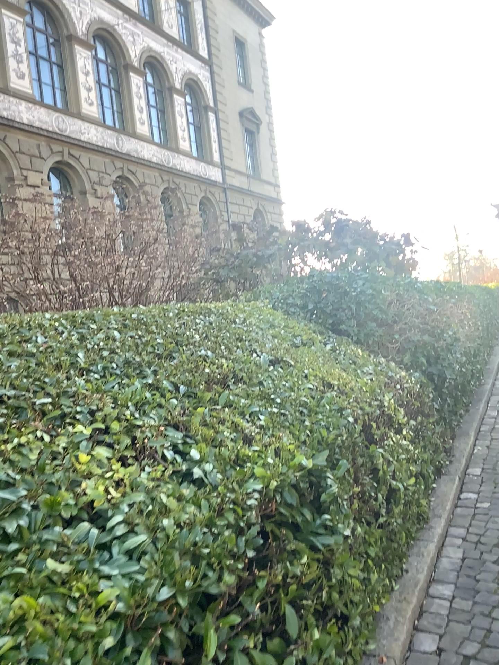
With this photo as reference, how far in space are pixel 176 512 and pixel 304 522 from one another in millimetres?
704

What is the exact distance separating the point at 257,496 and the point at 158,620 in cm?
63

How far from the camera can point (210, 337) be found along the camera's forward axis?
10.5ft

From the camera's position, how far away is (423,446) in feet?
12.3

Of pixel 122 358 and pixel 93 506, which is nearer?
pixel 93 506

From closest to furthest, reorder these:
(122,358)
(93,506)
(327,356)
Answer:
(93,506) → (122,358) → (327,356)

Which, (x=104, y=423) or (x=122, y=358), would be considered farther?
(x=122, y=358)

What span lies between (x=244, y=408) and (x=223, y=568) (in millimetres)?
868

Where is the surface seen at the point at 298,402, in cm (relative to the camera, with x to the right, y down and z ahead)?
(24, 36, 257)

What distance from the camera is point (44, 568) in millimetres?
1234

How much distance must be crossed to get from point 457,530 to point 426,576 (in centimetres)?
64

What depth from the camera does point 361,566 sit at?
2572 mm

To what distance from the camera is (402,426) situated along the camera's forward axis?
341 centimetres

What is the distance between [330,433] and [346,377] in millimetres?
841

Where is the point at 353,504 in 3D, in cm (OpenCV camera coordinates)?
(49, 83, 257)

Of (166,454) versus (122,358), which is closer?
(166,454)

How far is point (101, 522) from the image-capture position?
1.43 meters

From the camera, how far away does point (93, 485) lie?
1.54 meters

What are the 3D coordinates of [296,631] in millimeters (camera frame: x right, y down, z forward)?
(154, 983, 1771)

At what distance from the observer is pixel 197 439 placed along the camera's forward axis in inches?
77.1

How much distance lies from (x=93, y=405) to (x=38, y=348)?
516 millimetres

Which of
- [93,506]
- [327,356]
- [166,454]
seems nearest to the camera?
[93,506]

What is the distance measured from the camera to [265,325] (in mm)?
3668
